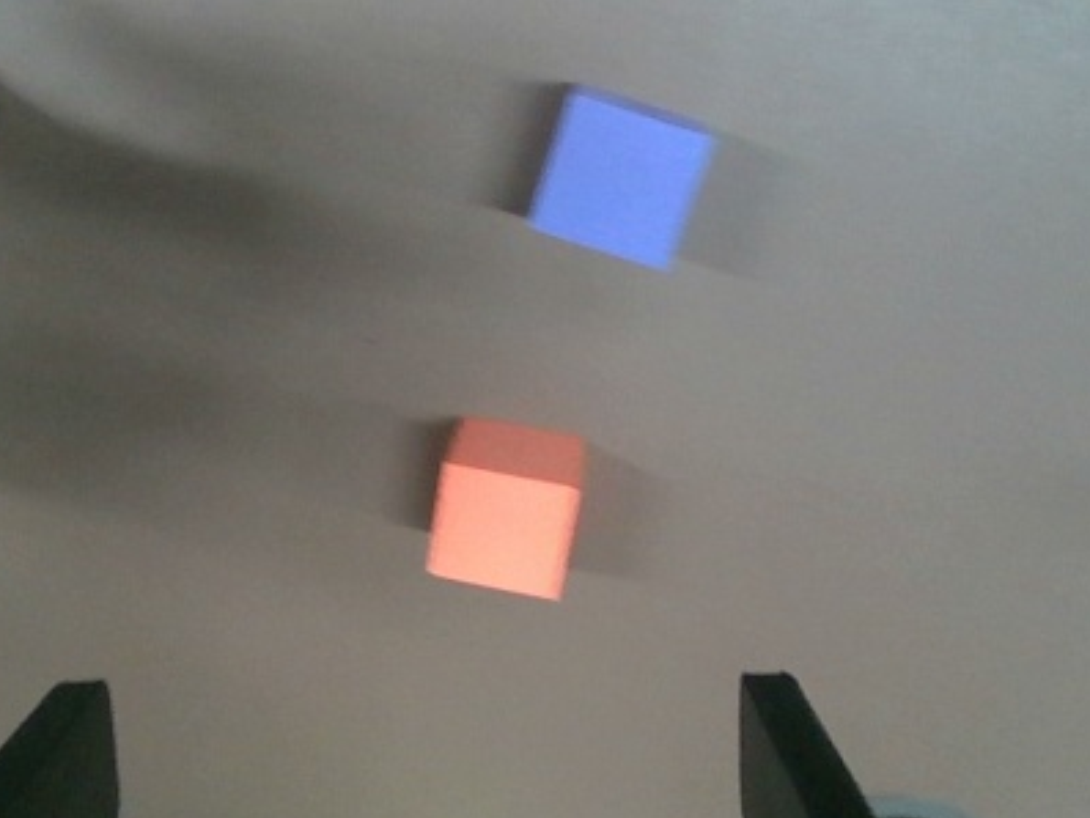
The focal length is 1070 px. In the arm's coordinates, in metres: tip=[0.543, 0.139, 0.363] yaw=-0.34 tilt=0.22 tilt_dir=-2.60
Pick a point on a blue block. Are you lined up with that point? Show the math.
Blue block: pixel (630, 166)
Where the gripper would land: (571, 223)
Gap right in the image ≈ 0.027 m
Gap up in the image ≈ 0.037 m
Image right, in the arm's axes = (cos(yaw), sin(yaw)) = (cos(-0.34), sin(-0.34)) = (0.943, -0.333)
Image up, in the arm's axes = (-sin(yaw), cos(yaw)) = (0.333, 0.943)
Move = gap right · image right + gap up · image up = 0.027 · (0.943, -0.333) + 0.037 · (0.333, 0.943) = (0.038, 0.026) m
Target = tip + move = (0.543, 0.139) + (0.038, 0.026) = (0.581, 0.165) m
Length of the move = √(0.038² + 0.026²) = 0.046 m
Lined up (within 0.02 m)? 0.046 ≥ 0.02, so no
